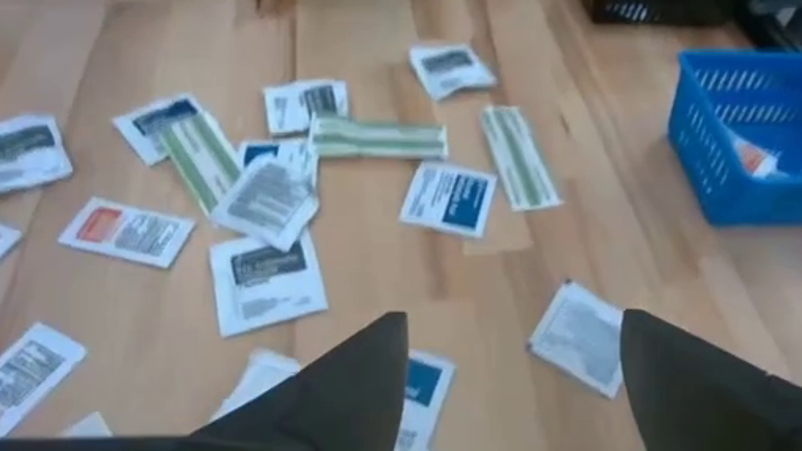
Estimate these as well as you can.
the white packet at (125, 232) maximum length	6 cm
dist the white packet at (125, 232) to the greenish strip at (193, 177)	5 cm
